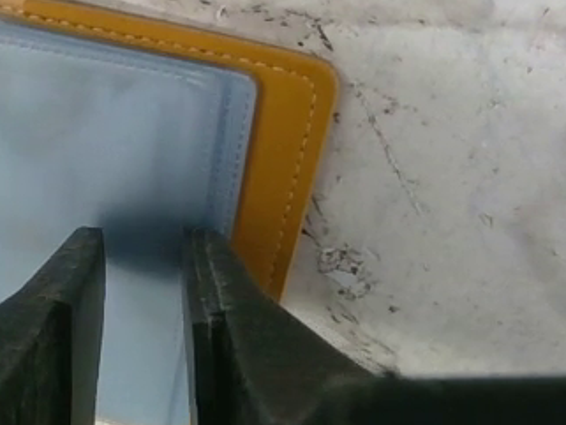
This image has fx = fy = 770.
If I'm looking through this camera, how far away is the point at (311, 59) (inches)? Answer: 5.2 inches
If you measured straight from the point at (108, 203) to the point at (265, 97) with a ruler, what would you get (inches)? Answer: 1.6 inches
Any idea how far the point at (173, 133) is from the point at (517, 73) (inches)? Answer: 2.4 inches
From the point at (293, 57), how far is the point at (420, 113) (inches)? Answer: 0.9 inches
